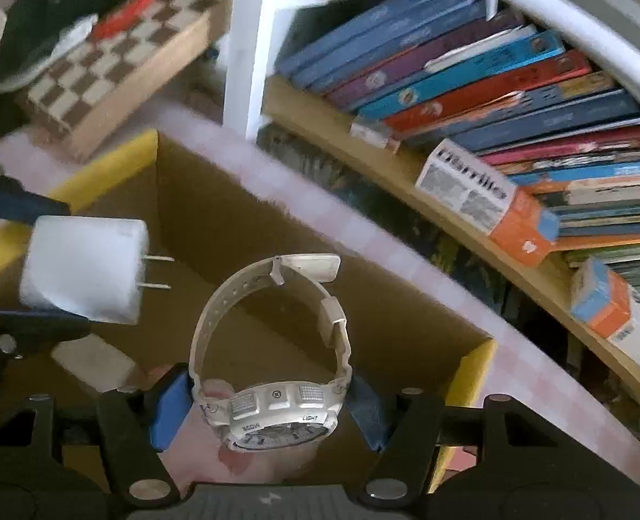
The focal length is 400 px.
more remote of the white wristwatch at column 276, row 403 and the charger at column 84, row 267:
the charger
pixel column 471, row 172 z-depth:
36 centimeters
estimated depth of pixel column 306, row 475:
23 centimeters
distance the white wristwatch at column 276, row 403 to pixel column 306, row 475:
15 centimeters
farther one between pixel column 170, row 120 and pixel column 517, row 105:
pixel column 170, row 120
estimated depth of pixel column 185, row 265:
31 centimeters
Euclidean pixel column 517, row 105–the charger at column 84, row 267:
37 centimeters
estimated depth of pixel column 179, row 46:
37 centimeters
